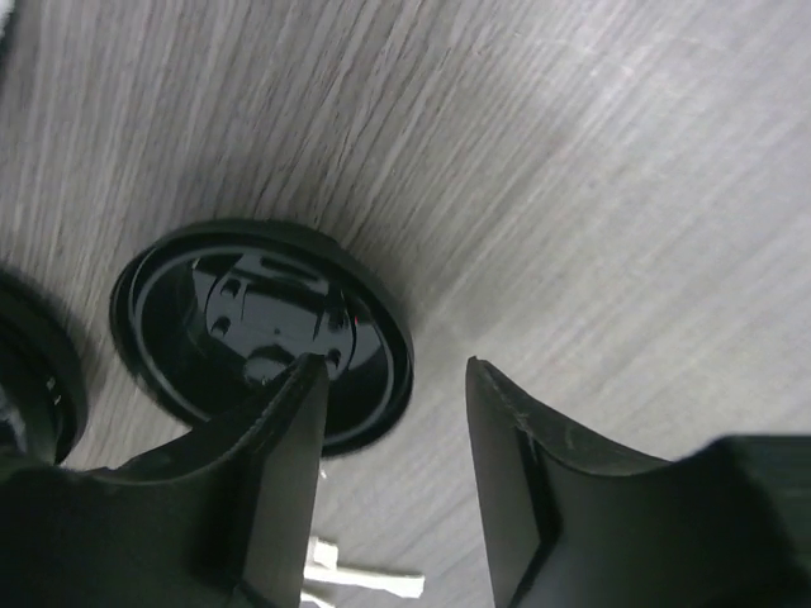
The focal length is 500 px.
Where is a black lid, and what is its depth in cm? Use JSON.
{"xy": [218, 307], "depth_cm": 15.7}
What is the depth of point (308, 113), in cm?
12.7
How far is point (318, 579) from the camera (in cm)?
24.9
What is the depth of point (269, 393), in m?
0.111
